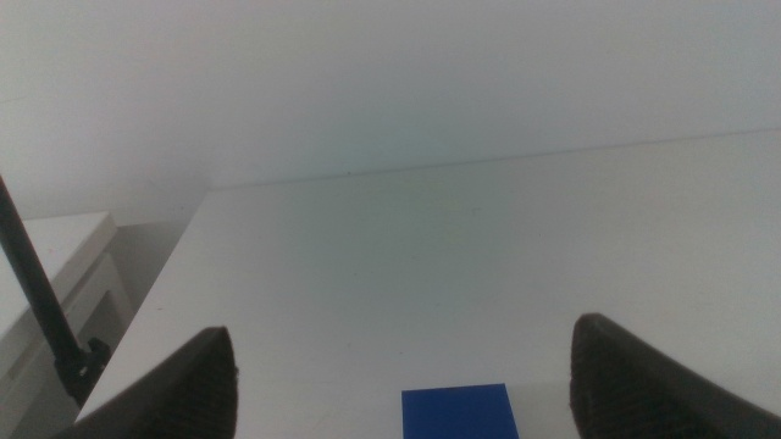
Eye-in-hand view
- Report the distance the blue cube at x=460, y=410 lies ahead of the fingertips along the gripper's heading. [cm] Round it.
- 11 centimetres.
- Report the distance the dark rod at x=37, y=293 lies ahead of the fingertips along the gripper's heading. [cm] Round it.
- 30 centimetres.
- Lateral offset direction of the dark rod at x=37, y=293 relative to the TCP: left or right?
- Left.
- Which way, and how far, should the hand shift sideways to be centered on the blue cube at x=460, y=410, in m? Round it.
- Right by 0.03 metres.
